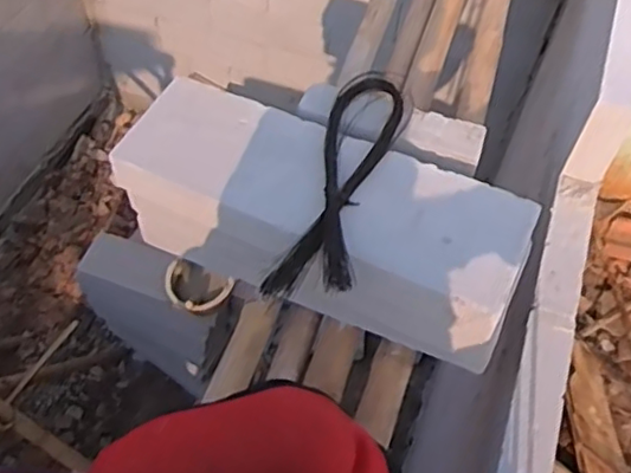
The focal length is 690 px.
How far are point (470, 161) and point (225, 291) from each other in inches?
69.31

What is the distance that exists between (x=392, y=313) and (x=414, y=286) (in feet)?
0.230

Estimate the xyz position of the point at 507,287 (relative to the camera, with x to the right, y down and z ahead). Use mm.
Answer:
(255, 69, 939)

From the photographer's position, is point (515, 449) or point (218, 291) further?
point (218, 291)

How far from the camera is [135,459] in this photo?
584mm

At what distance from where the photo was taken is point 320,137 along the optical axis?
3.640ft

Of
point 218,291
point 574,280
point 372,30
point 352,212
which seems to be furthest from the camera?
point 218,291

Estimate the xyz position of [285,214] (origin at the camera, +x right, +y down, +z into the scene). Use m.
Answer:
(-0.043, -0.032, 1.010)

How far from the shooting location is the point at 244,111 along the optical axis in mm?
1116

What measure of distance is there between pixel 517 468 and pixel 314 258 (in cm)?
47.6

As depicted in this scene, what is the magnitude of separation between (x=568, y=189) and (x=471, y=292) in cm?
56.4

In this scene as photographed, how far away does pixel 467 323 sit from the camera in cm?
95.0

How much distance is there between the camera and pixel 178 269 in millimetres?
2869

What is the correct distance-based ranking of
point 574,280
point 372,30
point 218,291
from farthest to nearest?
point 218,291, point 372,30, point 574,280

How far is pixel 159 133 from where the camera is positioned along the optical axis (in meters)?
1.100

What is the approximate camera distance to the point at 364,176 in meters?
1.021

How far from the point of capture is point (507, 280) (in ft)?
3.086

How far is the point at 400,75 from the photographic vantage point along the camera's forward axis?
5.184 feet

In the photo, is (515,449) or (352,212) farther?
(515,449)

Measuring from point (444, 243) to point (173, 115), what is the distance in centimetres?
47.6

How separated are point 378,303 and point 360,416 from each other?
23.7cm

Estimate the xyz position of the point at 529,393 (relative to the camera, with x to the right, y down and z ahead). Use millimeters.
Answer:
(347, 255, 1145)
